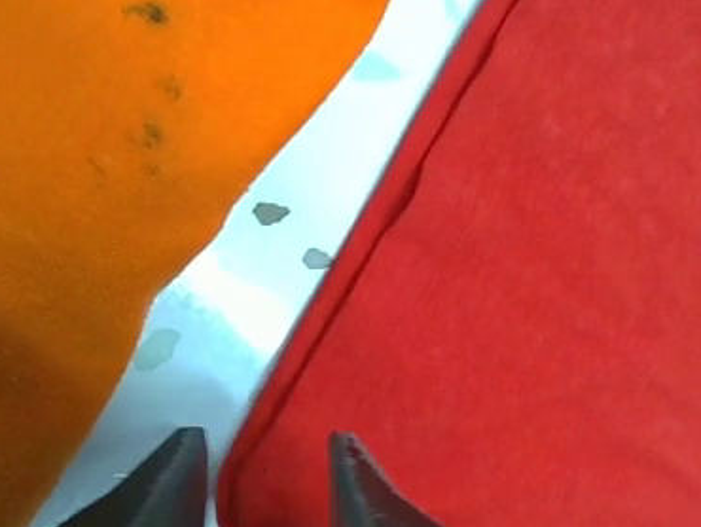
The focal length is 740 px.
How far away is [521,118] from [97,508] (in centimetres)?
15.0

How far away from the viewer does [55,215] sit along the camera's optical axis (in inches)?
3.98

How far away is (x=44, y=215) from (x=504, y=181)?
130 mm

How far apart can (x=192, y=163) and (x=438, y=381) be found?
105 mm

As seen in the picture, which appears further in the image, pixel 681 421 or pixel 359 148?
pixel 681 421

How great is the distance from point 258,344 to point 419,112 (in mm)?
68

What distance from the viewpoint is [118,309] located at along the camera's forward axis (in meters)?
0.115

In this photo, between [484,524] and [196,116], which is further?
[484,524]

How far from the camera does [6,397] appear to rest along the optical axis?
0.105 metres

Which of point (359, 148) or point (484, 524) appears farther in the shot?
point (484, 524)

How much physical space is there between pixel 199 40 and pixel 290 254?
0.063m

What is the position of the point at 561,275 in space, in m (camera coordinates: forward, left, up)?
(0.215, -0.060, -0.004)

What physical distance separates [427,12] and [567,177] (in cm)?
6.3

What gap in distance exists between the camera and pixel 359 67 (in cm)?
17.2

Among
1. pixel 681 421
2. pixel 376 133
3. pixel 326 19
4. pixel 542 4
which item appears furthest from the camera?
pixel 681 421

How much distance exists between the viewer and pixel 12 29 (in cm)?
9.9

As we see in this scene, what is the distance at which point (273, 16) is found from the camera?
0.123m

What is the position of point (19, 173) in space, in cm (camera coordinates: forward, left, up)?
(9.9, 4.5, 1.2)

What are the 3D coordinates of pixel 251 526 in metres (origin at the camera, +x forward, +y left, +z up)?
(0.168, 0.023, -0.062)

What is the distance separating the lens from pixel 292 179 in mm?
166

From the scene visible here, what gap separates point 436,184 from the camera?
0.188m

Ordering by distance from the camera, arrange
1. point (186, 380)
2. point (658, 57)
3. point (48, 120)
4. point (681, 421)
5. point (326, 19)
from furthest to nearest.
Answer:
point (681, 421) → point (658, 57) → point (186, 380) → point (326, 19) → point (48, 120)

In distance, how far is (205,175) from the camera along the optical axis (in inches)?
4.56
